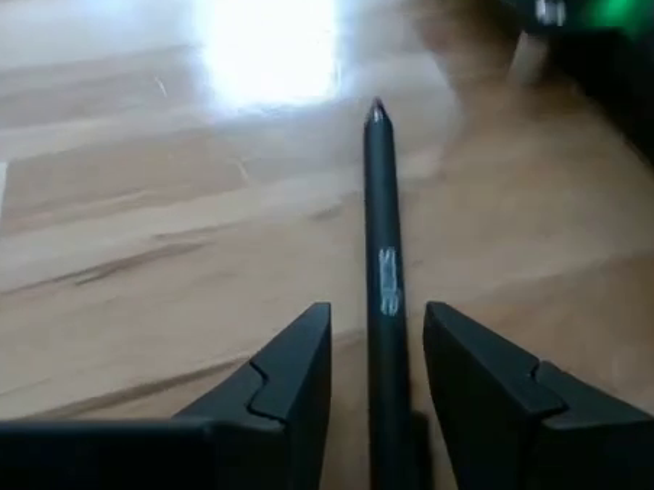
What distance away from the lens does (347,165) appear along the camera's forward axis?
6.03 inches

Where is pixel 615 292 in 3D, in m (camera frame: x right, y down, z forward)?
(0.078, 0.013, 0.124)

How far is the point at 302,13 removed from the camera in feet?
0.67

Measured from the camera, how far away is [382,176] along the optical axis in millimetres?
141

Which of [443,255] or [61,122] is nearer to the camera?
[443,255]

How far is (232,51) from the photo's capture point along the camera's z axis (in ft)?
0.62

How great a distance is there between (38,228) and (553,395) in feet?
0.47

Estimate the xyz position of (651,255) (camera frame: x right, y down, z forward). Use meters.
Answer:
(0.092, 0.003, 0.130)

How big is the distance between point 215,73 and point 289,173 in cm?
6.1

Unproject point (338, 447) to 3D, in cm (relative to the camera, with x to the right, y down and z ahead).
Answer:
(0.3, 4.5, 10.5)

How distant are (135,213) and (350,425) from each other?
0.292 feet

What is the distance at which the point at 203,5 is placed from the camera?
0.686ft

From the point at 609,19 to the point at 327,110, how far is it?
0.320ft

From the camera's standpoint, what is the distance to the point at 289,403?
6.1 centimetres

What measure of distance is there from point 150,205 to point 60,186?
3.2 centimetres

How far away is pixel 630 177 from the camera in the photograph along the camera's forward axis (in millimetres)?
146

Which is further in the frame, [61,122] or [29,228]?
[61,122]

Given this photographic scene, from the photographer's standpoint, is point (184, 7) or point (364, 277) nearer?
point (364, 277)

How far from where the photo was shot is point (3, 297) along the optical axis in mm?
129

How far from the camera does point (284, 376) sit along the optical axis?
0.228 ft

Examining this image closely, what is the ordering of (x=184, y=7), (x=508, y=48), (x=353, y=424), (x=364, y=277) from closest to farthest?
(x=353, y=424)
(x=364, y=277)
(x=508, y=48)
(x=184, y=7)

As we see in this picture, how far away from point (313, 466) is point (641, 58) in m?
0.15

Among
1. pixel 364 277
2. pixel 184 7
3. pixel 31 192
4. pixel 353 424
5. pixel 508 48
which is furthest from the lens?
pixel 184 7
